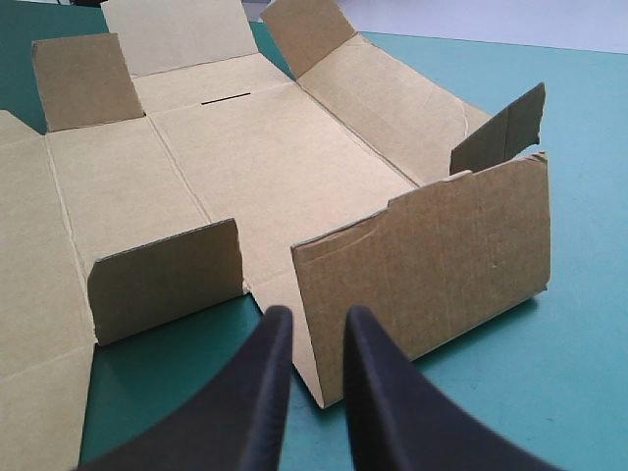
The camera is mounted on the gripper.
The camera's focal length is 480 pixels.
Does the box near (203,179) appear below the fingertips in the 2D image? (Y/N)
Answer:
N
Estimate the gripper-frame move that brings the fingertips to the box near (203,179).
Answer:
Left 10.0 cm, down 5.3 cm, forward 31.6 cm
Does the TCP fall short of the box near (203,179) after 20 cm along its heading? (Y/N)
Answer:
Y
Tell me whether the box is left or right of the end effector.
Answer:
Left
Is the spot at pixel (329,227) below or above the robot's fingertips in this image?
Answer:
Above
